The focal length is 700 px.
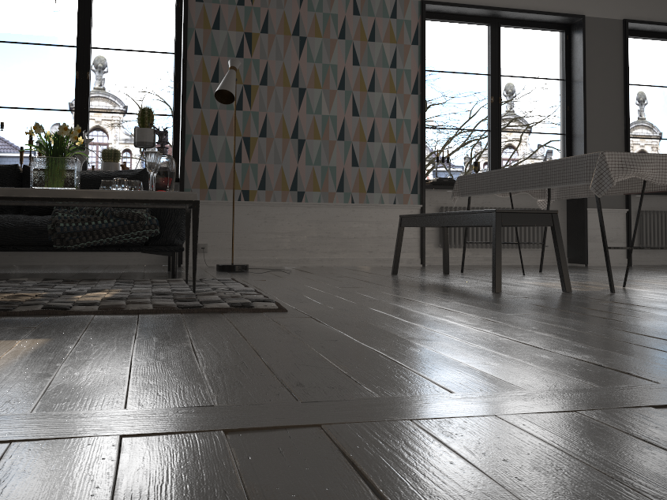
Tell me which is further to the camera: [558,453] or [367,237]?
[367,237]

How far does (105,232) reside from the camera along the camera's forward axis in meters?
4.41

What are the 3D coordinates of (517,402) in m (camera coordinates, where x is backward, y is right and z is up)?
(-1.35, 0.35, -0.29)

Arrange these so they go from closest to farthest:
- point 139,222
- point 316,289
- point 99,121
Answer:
point 316,289 → point 139,222 → point 99,121

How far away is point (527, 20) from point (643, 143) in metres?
40.3

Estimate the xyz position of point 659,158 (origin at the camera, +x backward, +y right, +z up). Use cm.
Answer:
(-397, 184, 52)

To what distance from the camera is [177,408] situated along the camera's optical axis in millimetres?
1270

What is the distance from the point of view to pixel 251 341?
2031 mm

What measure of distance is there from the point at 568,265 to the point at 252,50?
12.9ft

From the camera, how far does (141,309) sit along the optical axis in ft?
8.84

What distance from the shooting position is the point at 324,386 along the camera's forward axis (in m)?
1.47

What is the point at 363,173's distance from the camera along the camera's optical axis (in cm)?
666

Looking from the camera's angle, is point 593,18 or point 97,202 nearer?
point 97,202

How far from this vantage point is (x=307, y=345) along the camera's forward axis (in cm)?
197

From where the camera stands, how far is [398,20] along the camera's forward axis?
6.72 meters

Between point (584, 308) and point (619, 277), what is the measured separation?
245cm

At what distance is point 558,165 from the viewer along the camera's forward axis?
4281 millimetres

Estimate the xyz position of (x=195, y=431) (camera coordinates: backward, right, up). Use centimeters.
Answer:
(-113, -22, -29)

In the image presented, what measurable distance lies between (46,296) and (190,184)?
10.6 feet

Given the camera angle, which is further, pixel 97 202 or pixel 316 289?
pixel 316 289

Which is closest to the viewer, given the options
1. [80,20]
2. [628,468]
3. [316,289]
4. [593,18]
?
[628,468]

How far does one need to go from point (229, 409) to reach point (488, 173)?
420 cm

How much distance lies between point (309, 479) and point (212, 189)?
218 inches
